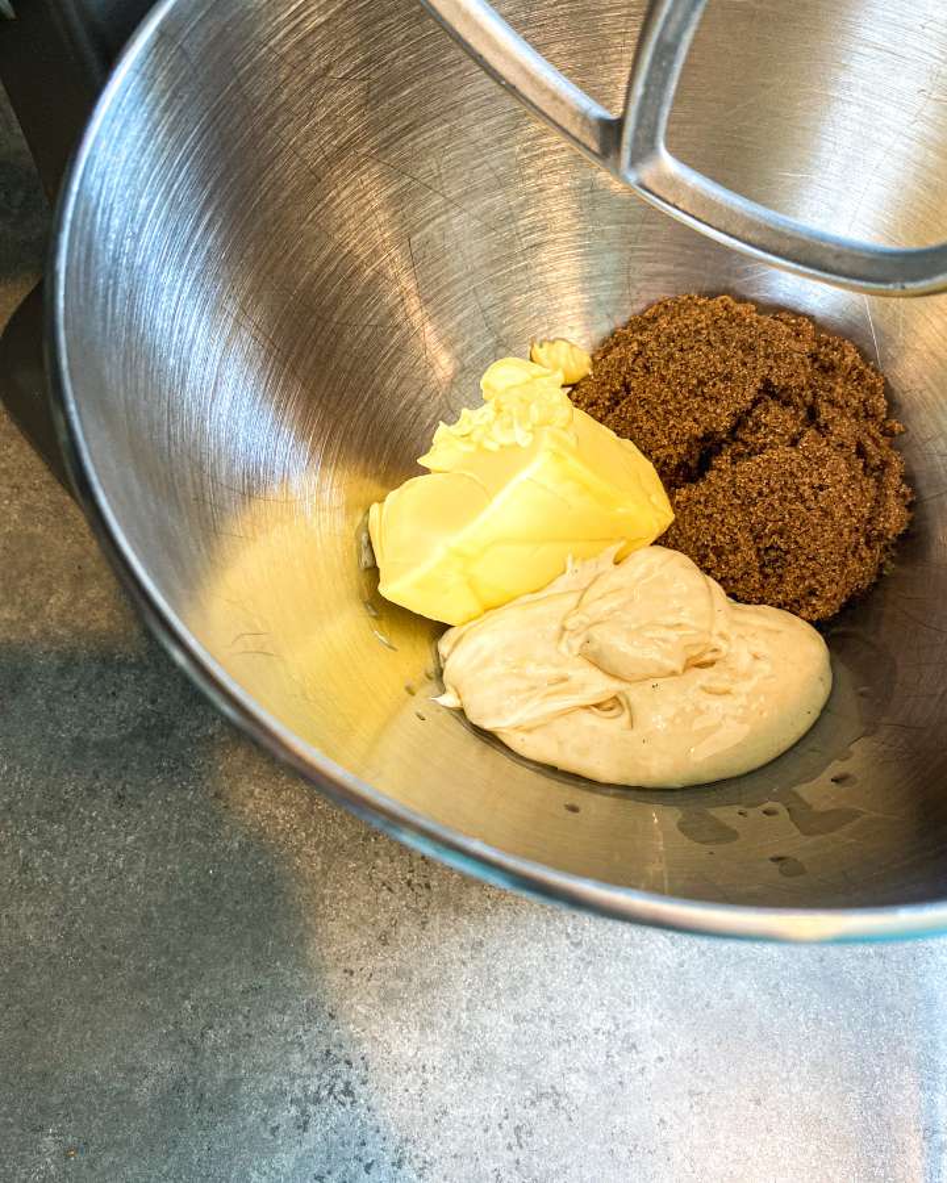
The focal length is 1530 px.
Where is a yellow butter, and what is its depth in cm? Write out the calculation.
Position in the image: (510, 500)
Opposite edges: (382, 571), (621, 439)
Size in the image = √((621 - 382)² + (571 - 439)²) = 273 px
Actual size ≈ 6.4 cm
Depth = focal length · actual size / size in the image = 1530 · 6.4 / 273 = 35.9 cm
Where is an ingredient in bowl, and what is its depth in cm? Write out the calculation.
Position in the image: (639, 673)
Opposite edges: (442, 660), (829, 684)
Size in the image = √((829 - 442)² + (684 - 660)²) = 388 px
Actual size ≈ 8.7 cm
Depth = focal length · actual size / size in the image = 1530 · 8.7 / 388 = 34.3 cm
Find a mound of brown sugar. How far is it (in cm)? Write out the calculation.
Position in the image: (759, 446)
Opposite edges: (641, 314), (875, 577)
Size in the image = √((875 - 641)² + (577 - 314)²) = 352 px
Actual size ≈ 8.7 cm
Depth = focal length · actual size / size in the image = 1530 · 8.7 / 352 = 37.8 cm
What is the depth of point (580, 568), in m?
0.359
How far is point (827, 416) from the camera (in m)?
0.374
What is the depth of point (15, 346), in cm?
40.8
